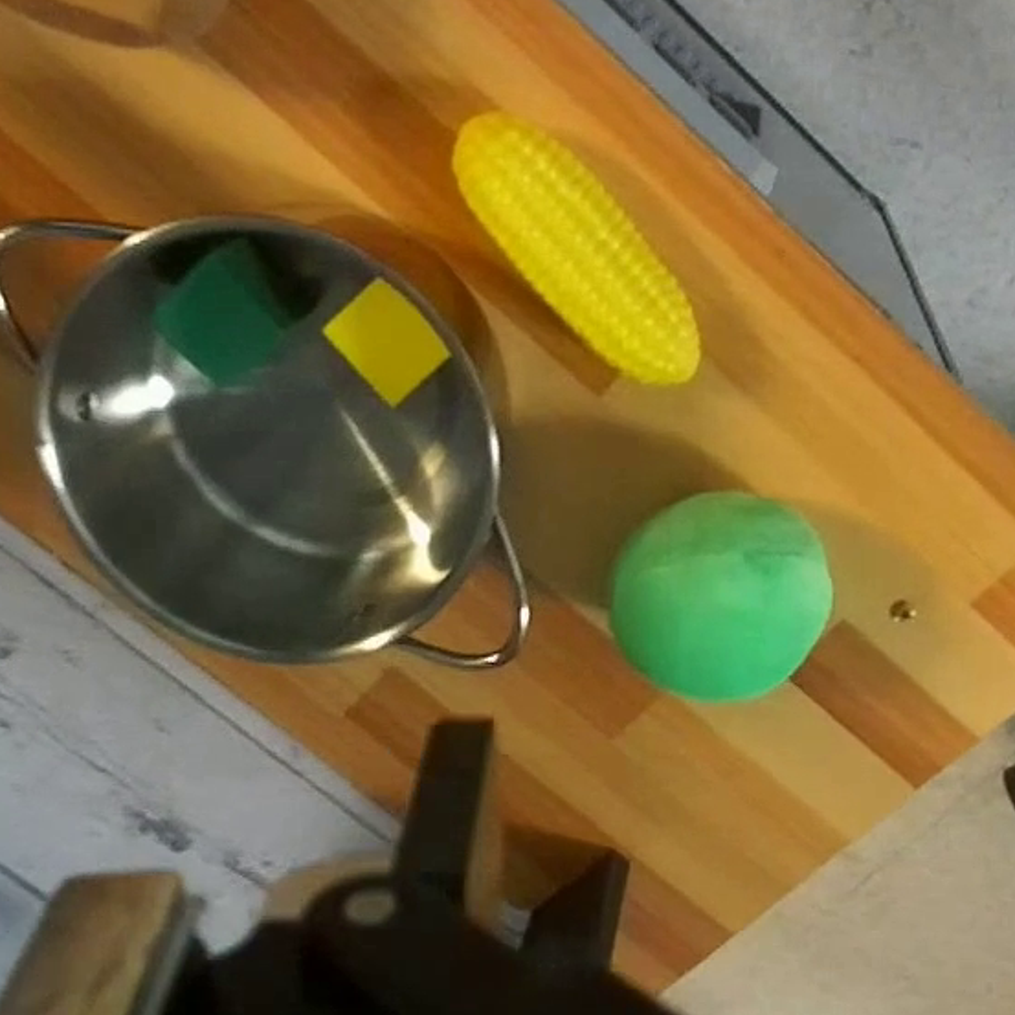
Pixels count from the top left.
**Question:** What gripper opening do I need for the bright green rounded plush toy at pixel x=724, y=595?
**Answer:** 0.064 meters

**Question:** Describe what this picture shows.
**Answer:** A robot gripper is over a striped wooden surface that holds a metal pot with a green block and a yellow block inside, a yellow corn cob and a rounded green object.

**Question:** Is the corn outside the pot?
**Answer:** Yes, it is.

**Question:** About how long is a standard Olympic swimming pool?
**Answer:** 50 metres

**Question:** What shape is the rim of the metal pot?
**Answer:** Round

